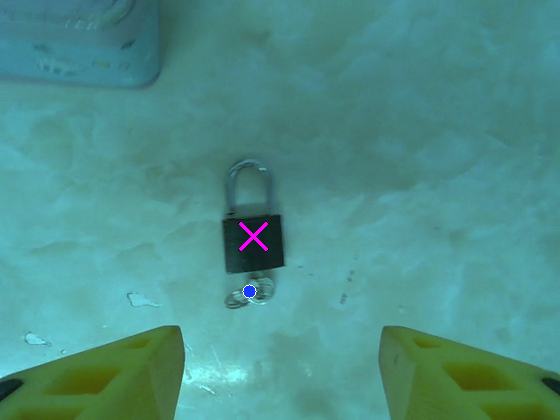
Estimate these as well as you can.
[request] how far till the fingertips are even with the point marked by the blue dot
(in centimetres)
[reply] 8.5 cm
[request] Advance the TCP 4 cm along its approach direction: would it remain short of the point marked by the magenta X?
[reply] Yes
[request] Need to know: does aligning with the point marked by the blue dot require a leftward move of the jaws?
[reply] Yes
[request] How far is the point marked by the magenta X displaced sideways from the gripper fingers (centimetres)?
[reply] 1.4 cm to the left
